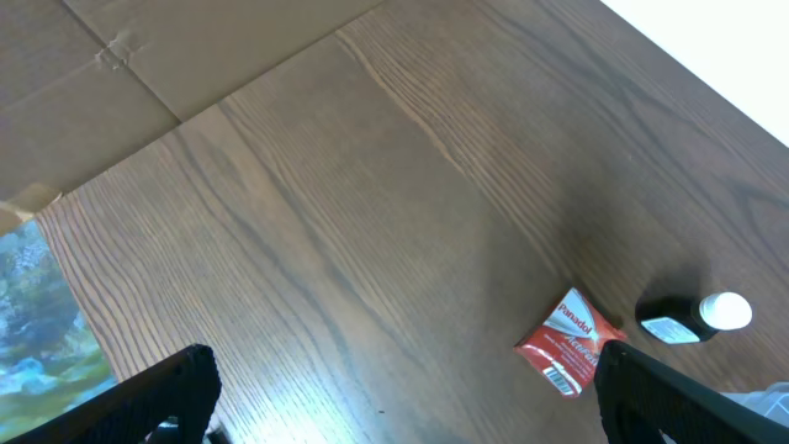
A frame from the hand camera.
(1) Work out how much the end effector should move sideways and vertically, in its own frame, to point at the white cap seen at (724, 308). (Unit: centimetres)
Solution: In gripper coordinates, pointing the fingers straight at the white cap seen at (724, 308) calls for a shift of 28 cm right and 14 cm down.
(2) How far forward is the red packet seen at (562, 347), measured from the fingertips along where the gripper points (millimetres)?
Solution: Roughly 230 mm.
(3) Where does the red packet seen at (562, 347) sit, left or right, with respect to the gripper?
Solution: That's right.
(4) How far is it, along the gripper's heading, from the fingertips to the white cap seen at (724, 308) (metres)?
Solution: That'd be 0.20 m.
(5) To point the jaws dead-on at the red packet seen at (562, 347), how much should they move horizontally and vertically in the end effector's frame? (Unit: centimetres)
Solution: The gripper should go 16 cm right and 21 cm down.
